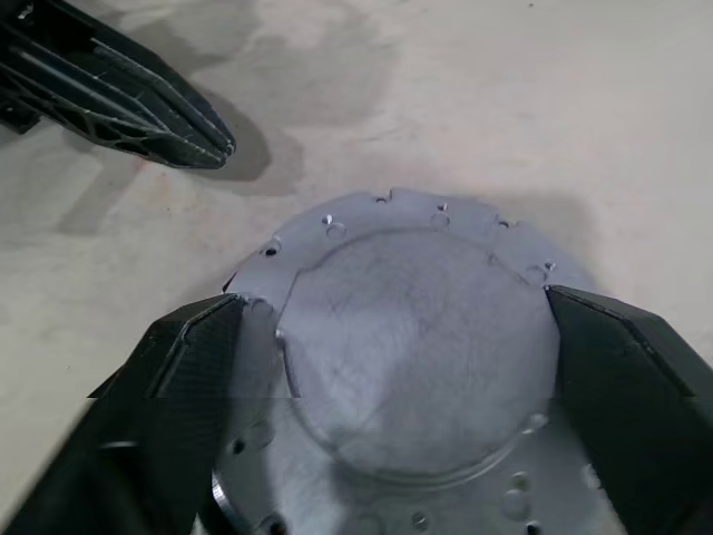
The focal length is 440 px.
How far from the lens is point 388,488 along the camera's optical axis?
82 mm

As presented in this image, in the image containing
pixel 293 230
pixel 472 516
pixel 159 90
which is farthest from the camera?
pixel 159 90

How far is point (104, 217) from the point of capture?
159 mm

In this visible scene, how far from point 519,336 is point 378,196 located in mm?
51

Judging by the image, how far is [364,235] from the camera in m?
0.111

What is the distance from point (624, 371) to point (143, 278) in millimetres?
138

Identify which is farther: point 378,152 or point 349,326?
point 378,152

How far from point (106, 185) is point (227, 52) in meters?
0.088

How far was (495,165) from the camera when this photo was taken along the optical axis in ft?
0.554

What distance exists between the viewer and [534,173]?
16.6cm

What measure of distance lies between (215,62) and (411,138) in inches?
3.94

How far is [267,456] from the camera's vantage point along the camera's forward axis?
86 millimetres

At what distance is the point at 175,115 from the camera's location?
0.479 ft

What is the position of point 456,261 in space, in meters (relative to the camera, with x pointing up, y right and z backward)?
(0.001, 0.025, -0.106)

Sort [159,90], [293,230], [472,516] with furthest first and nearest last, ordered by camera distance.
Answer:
[159,90]
[293,230]
[472,516]

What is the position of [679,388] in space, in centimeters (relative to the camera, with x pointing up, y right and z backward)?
(-1.7, 4.5, -6.0)

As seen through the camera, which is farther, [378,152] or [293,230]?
[378,152]

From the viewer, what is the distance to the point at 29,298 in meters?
0.144

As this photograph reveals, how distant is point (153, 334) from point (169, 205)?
9.9cm

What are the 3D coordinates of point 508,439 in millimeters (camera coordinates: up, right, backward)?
(-34, 31, -85)

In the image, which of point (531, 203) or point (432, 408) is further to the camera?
point (531, 203)

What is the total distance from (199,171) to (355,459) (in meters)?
0.126

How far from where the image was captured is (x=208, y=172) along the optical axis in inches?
6.62
